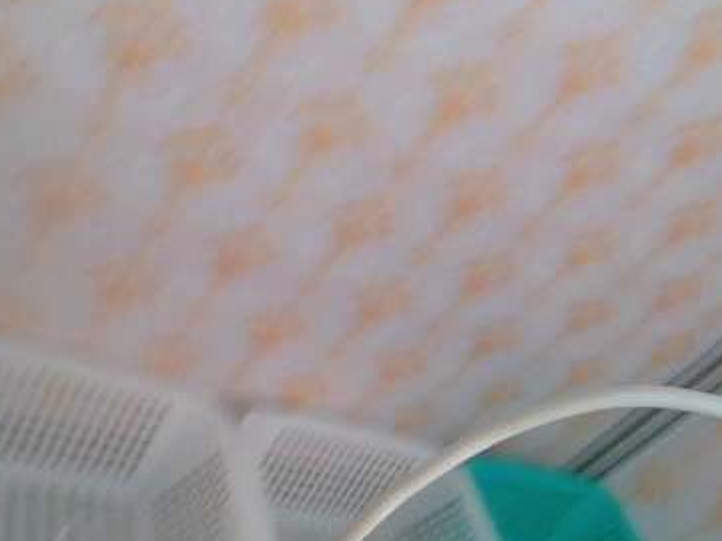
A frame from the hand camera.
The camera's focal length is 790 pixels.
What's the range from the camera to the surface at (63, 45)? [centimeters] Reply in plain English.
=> The surface at (63, 45) has a depth from the camera of 45.7cm.
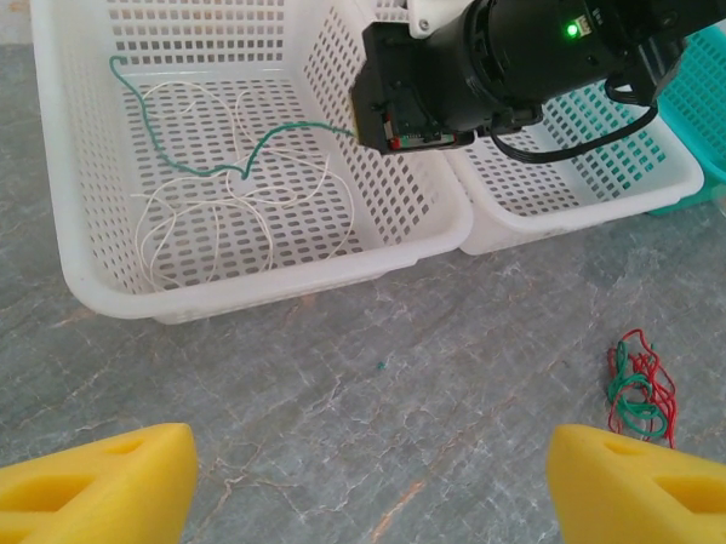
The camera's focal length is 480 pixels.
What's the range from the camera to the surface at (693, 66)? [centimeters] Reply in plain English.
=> The surface at (693, 66) has a depth from the camera of 66.3cm.
